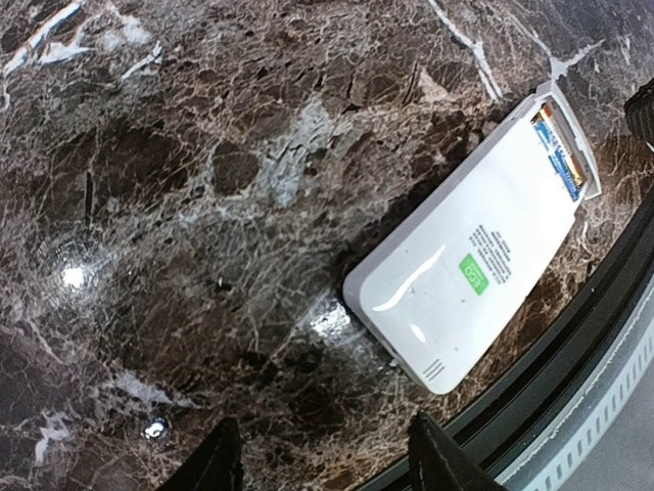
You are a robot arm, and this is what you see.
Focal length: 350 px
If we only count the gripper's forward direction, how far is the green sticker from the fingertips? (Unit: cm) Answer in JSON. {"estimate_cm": 3}
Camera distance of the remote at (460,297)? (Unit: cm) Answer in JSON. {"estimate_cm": 11}
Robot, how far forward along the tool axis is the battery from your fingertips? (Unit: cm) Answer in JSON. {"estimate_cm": 7}
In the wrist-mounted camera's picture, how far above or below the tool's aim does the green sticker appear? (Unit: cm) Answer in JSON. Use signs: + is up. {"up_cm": 3}
